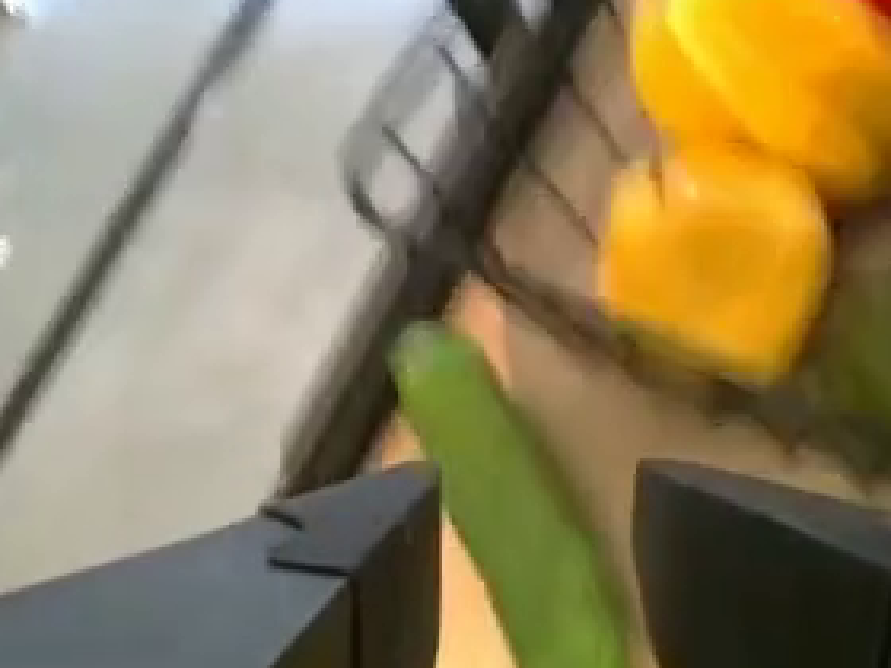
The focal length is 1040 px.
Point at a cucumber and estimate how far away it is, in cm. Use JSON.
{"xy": [507, 494], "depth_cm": 32.3}
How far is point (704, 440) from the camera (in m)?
0.34
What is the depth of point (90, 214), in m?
1.82
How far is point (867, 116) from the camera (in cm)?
30.8
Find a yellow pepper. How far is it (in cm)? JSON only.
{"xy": [711, 271], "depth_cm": 28.9}
